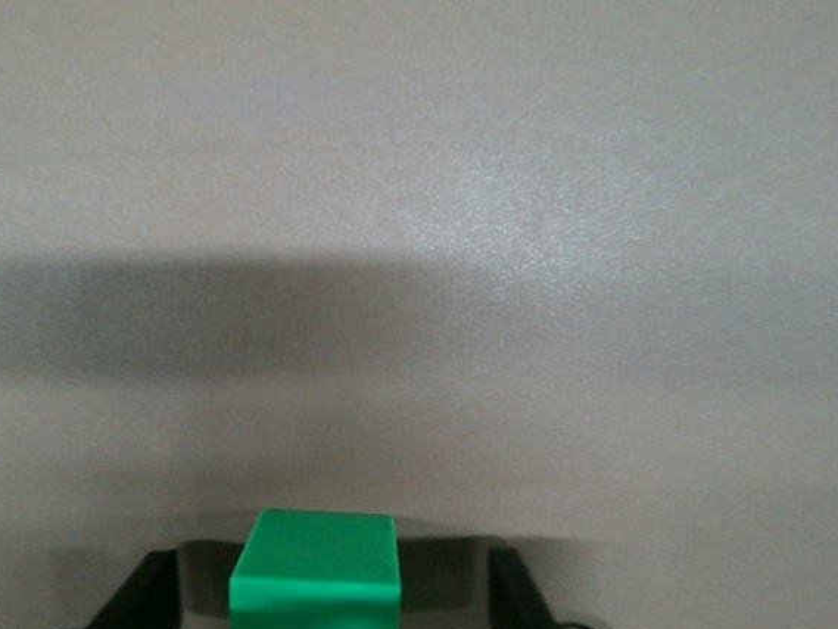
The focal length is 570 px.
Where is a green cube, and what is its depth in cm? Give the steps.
Position in the image: (317, 575)
Opposite edges: (230, 608), (398, 608)
Span in pixels = 398 - 230 = 168 px
Real span ≈ 3.3 cm
Distance from the camera = focal length × real span / span in pixels = 570 × 3.3 / 168 = 11.2 cm
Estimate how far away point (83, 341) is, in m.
0.14
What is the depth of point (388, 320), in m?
0.14
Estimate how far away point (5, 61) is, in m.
0.13
